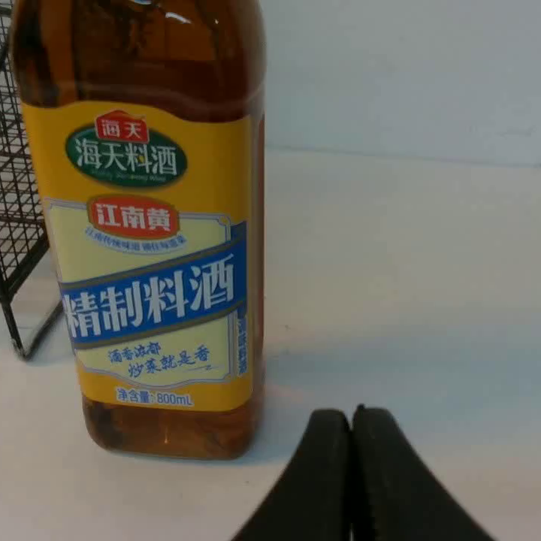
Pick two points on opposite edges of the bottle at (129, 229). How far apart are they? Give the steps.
Physical span ≈ 7.3 cm
Edge pixels: (48, 229), (262, 229)
Apparent span = 262 - 48 = 214 px
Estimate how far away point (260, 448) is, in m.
0.319
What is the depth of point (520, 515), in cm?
29.7
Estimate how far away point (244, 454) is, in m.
0.316
